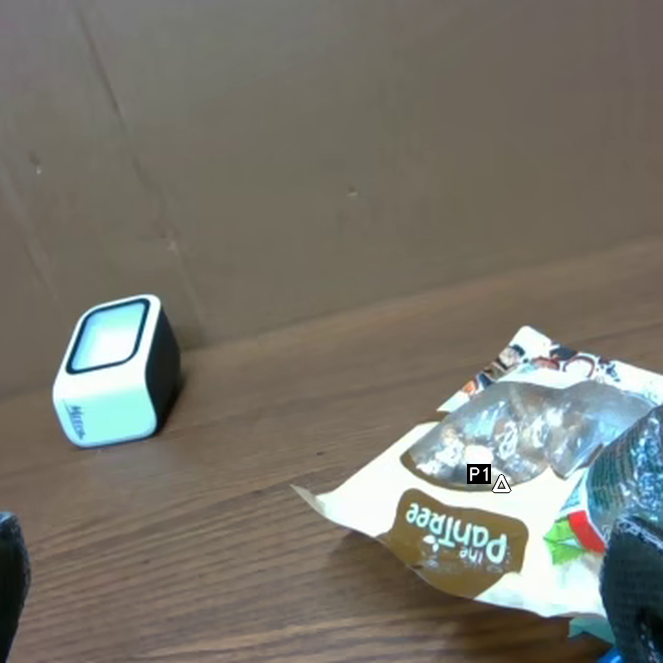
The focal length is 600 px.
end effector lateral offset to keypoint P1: right 9.9 cm
